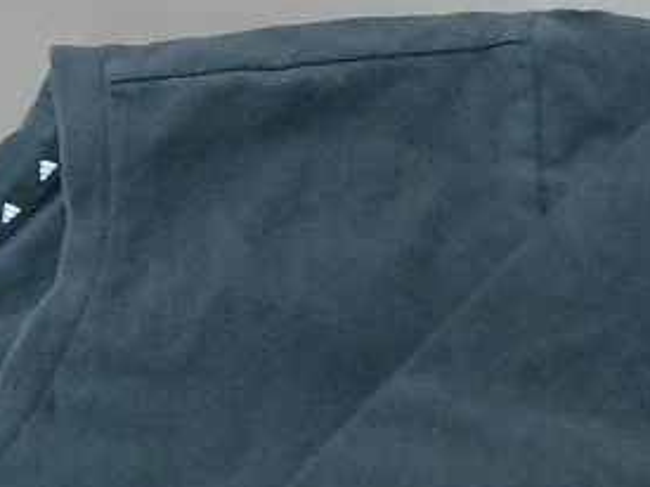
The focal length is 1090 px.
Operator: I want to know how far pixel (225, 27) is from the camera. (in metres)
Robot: 0.333 metres
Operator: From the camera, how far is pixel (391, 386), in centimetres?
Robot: 27.3 centimetres
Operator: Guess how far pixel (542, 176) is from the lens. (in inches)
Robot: 10.9 inches
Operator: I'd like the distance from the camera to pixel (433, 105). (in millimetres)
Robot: 294 millimetres
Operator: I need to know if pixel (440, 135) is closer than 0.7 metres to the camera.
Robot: Yes
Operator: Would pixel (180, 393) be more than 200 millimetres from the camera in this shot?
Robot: Yes
